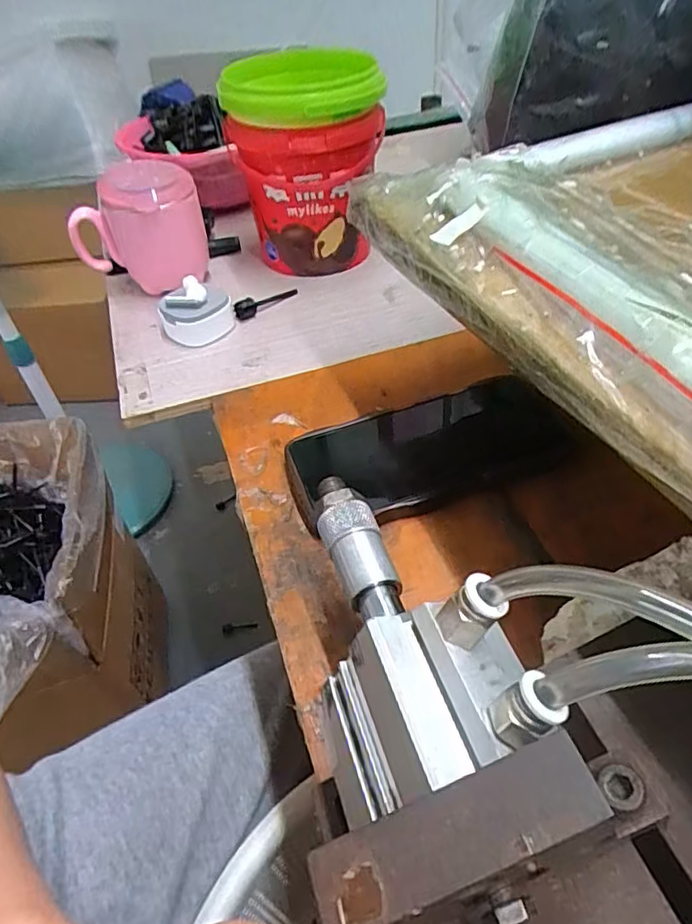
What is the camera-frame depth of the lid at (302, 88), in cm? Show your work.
Opposite edges: (216, 88), (386, 88)
Actual size across the line of sight ~ 13.9 cm
Size in pixels = 386 - 216 = 170 px
Focal length ~ 570 px
Depth = focal length * actual size / size in pixels = 570 * 13.9 / 170 = 46.6 cm
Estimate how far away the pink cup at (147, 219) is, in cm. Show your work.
Opposite edges: (67, 229), (205, 230)
Actual size across the line of sight ~ 12.4 cm
Size in pixels = sqrt((205 - 67)**2 + (230 - 229)**2) = 138 px
Depth = focal length * actual size / size in pixels = 570 * 12.4 / 138 = 51.2 cm
